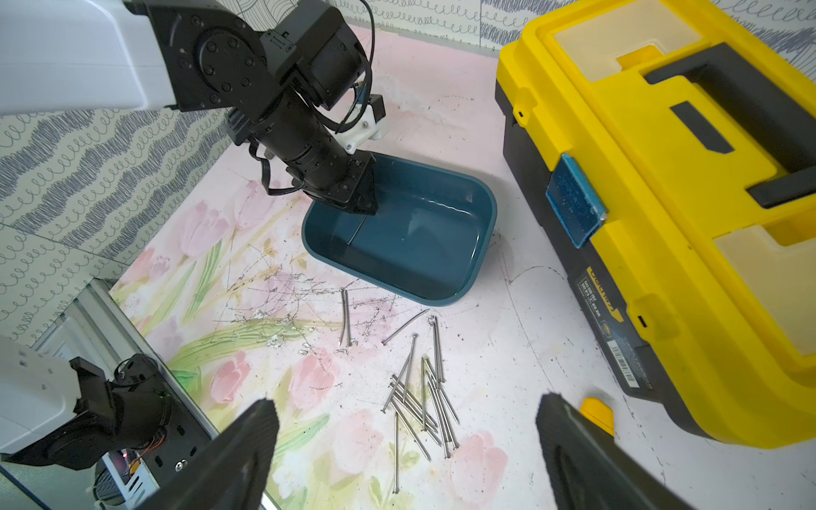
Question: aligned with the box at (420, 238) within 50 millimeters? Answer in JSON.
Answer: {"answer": false}

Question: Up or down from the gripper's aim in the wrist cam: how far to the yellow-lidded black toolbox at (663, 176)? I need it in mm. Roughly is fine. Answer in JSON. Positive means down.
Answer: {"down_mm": -42}

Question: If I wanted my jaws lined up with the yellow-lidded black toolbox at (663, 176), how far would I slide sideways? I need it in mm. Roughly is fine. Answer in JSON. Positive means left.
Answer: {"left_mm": -177}

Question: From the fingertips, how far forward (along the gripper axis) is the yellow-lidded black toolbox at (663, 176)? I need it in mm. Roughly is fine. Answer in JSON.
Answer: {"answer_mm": 136}

